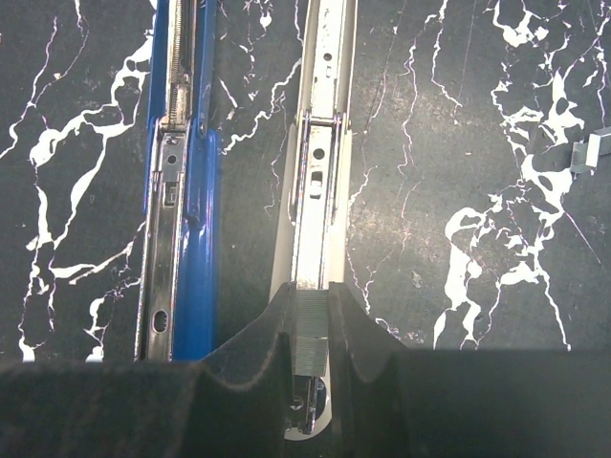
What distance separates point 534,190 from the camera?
210mm

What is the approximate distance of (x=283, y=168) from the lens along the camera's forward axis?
213 mm

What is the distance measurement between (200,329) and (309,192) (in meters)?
0.08

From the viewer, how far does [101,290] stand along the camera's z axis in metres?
0.21

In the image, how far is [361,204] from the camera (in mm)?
210

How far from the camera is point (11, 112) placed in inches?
8.56

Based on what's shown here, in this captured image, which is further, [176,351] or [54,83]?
[54,83]

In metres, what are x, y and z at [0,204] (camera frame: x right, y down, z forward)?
(-0.154, -0.012, 0.212)

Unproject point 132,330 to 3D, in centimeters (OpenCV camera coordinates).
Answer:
(-8.5, 5.0, 20.5)

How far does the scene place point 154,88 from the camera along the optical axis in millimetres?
192

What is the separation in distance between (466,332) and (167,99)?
0.592 ft

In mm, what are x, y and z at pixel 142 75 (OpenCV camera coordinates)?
(-85, -80, 219)

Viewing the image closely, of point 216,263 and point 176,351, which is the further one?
point 216,263

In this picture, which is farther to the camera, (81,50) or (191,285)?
(81,50)

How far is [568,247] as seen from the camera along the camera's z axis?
206mm

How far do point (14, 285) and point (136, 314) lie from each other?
2.45 inches

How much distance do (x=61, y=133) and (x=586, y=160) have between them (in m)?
0.27

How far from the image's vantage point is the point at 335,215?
203 millimetres

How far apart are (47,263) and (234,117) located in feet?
0.39

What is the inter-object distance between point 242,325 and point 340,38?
145 millimetres

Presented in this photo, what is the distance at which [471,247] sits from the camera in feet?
0.68
